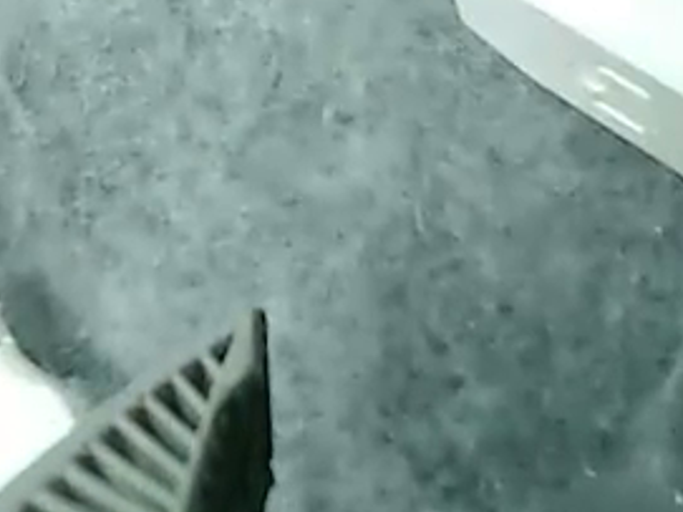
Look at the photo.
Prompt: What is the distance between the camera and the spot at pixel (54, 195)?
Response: 16.9 centimetres

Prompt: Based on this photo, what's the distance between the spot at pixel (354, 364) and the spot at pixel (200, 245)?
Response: 2.8 centimetres

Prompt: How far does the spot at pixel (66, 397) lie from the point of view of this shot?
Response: 15.8 centimetres

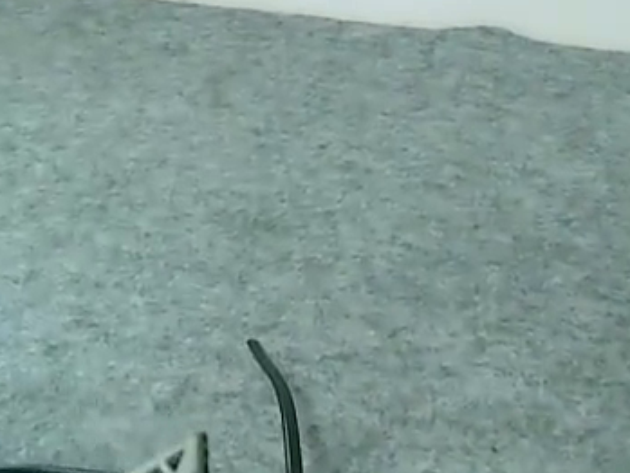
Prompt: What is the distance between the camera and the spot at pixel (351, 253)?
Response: 35.3 centimetres

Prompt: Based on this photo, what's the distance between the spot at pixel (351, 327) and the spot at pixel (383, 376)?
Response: 2.8 centimetres

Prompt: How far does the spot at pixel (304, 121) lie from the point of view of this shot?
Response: 42.7 centimetres

